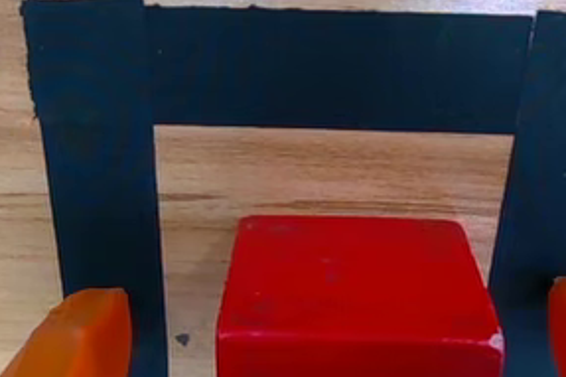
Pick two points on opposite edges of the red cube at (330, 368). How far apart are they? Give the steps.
Actual span ≈ 3.9 cm
Edge pixels: (217, 368), (499, 368)
Apparent span = 499 - 217 = 282 px
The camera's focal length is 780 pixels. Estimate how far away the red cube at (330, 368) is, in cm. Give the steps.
Depth = focal length * actual span / apparent span = 780 * 3.9 / 282 = 10.8 cm
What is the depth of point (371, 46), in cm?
12.7
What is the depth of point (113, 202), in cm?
14.2
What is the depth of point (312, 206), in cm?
14.1
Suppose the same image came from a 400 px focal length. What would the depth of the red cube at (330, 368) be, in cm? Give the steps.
Depth = focal length * actual span / apparent span = 400 * 3.9 / 282 = 5.5 cm
